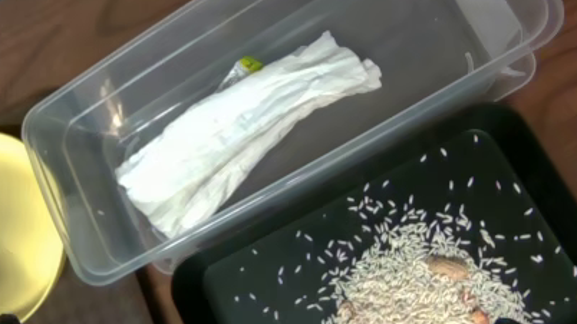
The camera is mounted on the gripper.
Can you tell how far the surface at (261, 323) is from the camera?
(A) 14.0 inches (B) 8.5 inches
A
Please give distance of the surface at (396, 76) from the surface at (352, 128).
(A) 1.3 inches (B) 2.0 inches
B
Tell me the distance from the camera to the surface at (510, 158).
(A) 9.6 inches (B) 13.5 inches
B
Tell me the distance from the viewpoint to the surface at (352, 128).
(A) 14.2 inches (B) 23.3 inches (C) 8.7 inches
A
